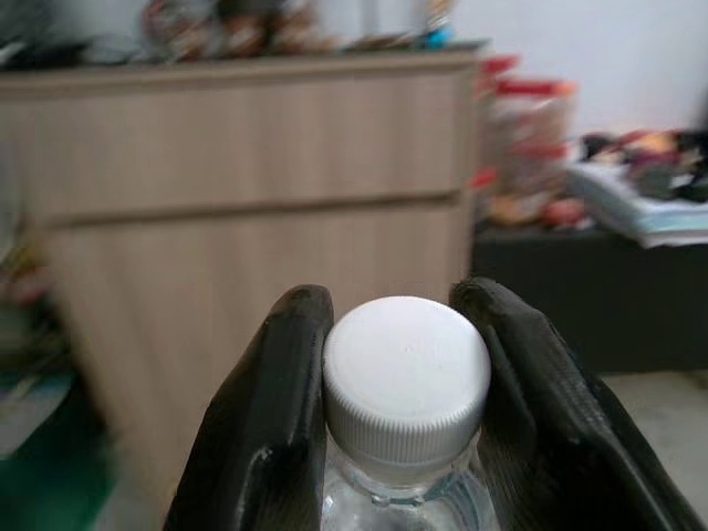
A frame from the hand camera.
From the camera, point [634, 160] is more distant than point [384, 475] by 87.6 centimetres.
Point [221, 131] lies at roughly 57.8 centimetres from the camera.
When the white cap at [405, 376] and point [518, 146] are compared by camera distance, the farther is point [518, 146].
Measured from the camera, point [290, 386] is 6.3 centimetres away.
